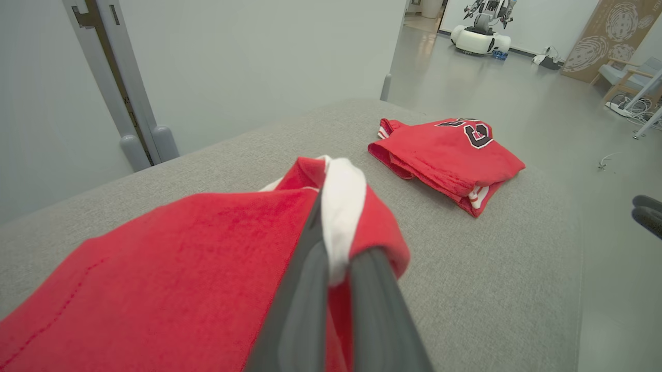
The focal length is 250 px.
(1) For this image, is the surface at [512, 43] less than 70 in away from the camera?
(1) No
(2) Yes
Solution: 1
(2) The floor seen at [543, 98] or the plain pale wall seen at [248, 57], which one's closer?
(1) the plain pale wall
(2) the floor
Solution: 1
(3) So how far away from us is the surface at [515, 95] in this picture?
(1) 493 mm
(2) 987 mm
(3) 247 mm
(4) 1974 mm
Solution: 4
